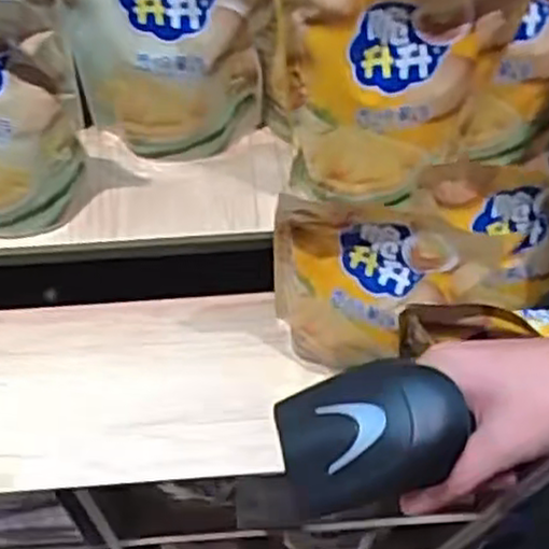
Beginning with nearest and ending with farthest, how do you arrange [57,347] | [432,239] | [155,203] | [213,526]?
1. [432,239]
2. [155,203]
3. [57,347]
4. [213,526]

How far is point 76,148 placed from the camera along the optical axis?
722mm

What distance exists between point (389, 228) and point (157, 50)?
0.850 ft

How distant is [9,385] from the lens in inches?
31.93

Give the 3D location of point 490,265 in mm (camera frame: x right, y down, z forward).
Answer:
(180, -8, 667)

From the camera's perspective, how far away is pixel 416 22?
2.072ft

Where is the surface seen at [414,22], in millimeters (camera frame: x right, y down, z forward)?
(113, -204, 632)

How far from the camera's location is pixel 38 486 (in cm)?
76.7

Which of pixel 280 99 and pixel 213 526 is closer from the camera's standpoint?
pixel 280 99

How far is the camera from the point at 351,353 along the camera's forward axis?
79.4 cm

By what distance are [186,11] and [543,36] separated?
311mm

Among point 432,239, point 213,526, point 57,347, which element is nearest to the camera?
point 432,239

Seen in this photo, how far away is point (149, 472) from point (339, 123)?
387mm

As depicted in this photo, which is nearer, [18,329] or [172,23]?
[172,23]

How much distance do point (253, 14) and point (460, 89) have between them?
19.1 cm

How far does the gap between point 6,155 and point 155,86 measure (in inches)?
5.96

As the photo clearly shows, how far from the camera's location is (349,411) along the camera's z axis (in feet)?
1.37

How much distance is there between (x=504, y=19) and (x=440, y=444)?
0.38m

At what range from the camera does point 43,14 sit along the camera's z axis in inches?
22.36

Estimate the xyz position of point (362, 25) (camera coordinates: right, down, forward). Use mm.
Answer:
(70, -199, 622)

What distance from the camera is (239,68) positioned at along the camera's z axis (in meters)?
0.75

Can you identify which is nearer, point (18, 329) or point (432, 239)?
point (432, 239)

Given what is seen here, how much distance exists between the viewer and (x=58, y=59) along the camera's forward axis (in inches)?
24.06
